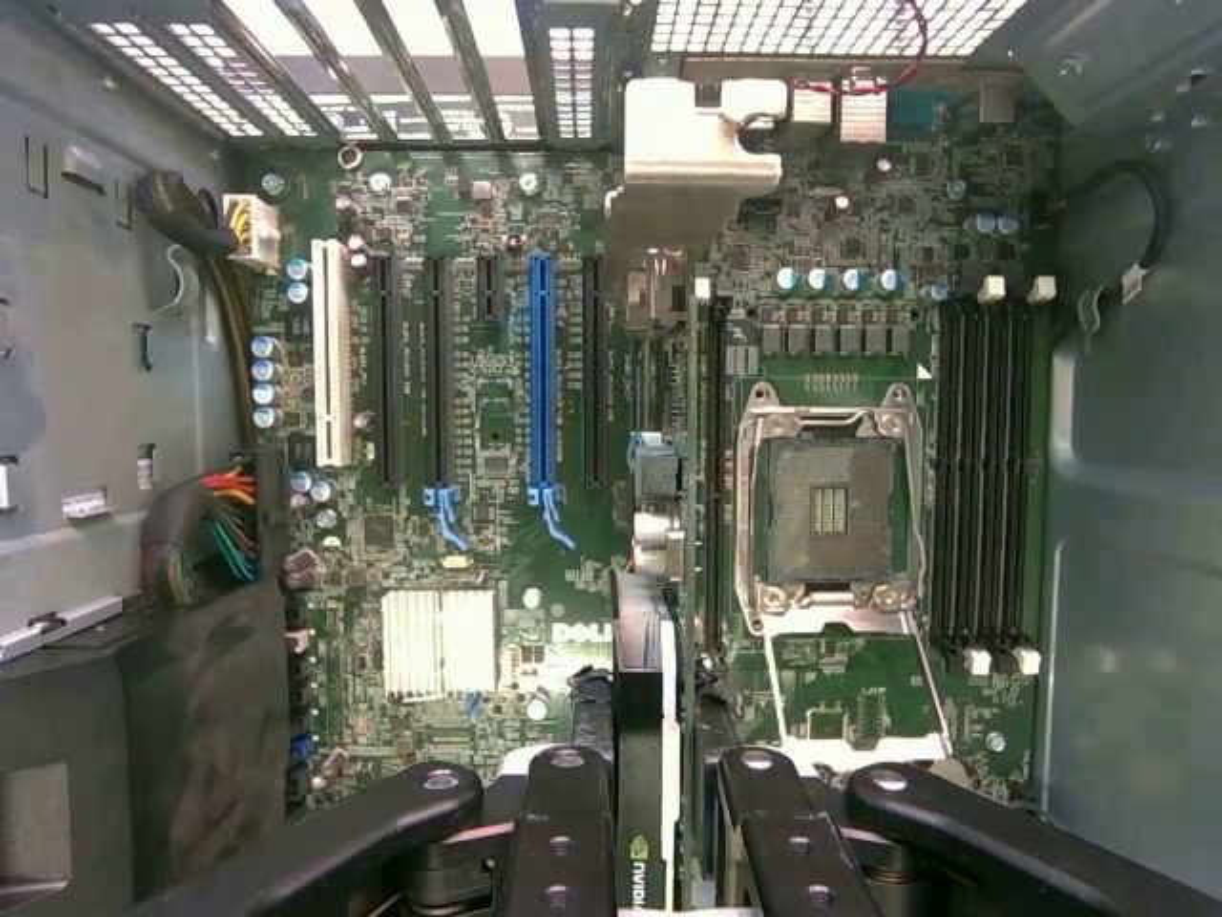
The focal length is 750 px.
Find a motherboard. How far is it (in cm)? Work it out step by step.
Location: (472, 428)
Edges: (291, 482), (1041, 453)
Apparent size = √((1041 − 291)² + (482 − 453)²) = 751 px
True size ≈ 30.2 cm
Distance = focal length × true size / apparent size = 750 × 30.2 / 751 = 30.2 cm
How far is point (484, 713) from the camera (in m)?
0.308
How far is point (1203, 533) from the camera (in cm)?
23.0
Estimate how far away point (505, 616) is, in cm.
30.6
